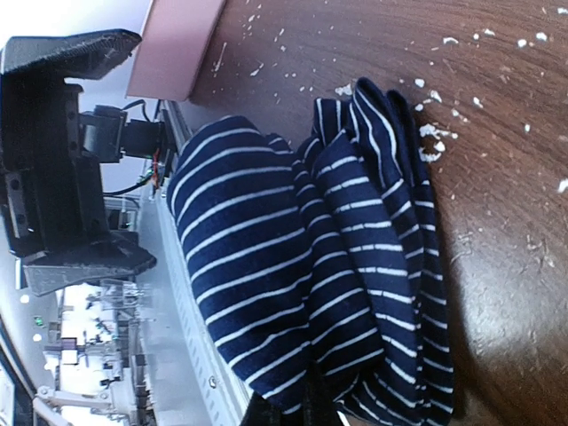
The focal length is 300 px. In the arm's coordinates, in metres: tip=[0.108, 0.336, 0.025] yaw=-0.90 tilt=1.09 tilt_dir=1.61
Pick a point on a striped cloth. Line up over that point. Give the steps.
Striped cloth: at (311, 243)
Where the gripper would land: (343, 358)
Error right in the picture: about 0.016 m, after correcting for the viewing angle (in raw pixels, the point is left of the landing spot)
Error up in the picture: about 0.043 m
Picture right, in the arm's axes = (cos(yaw), sin(yaw)) = (cos(-0.90), sin(-0.90)) = (0.622, -0.783)
Picture up, in the arm's axes = (-sin(yaw), cos(yaw)) = (0.783, 0.622)
Move = error right * picture right + error up * picture up = 0.016 * (0.622, -0.783) + 0.043 * (0.783, 0.622) = (0.044, 0.014) m
Goal = tip + move = (0.108, 0.336) + (0.044, 0.014) = (0.152, 0.350) m
Length of the move = sqrt(0.044^2 + 0.014^2) = 0.046 m
Lined up before moving (within 0.02 m)? 0.046 >= 0.02, so no
